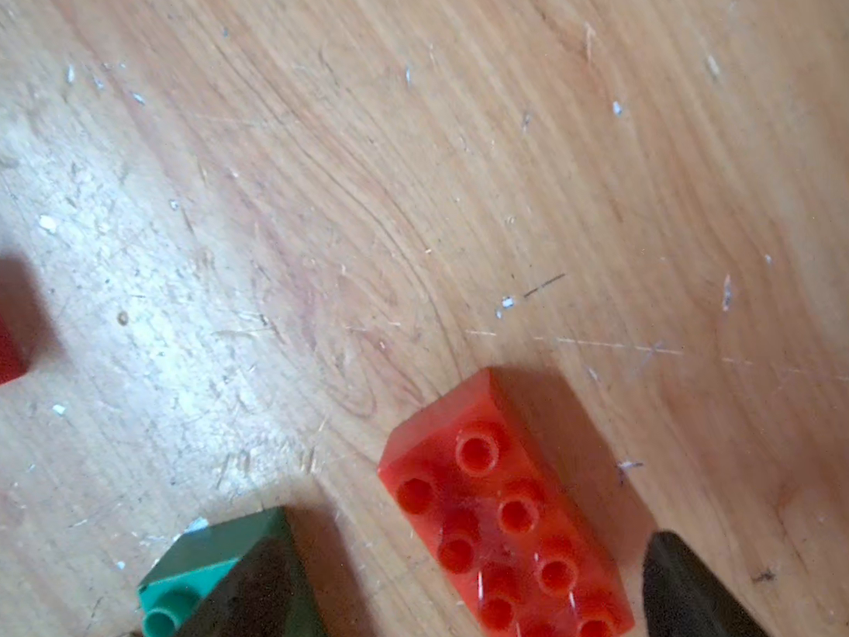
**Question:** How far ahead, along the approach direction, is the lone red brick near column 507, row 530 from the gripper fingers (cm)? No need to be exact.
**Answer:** 2 cm.

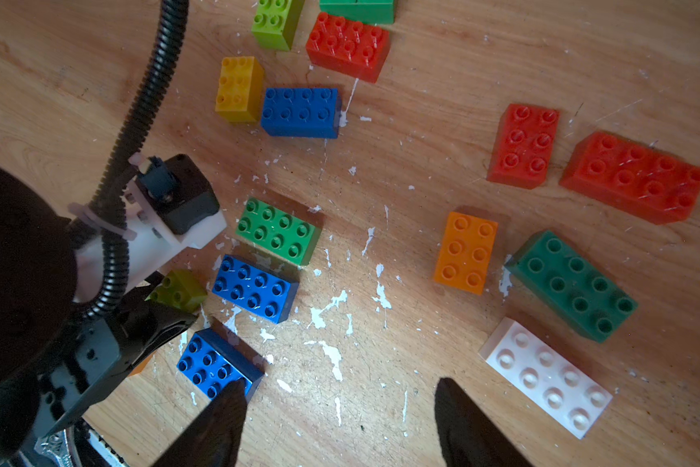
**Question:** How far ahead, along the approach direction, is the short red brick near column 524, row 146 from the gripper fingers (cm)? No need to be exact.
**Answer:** 14 cm.

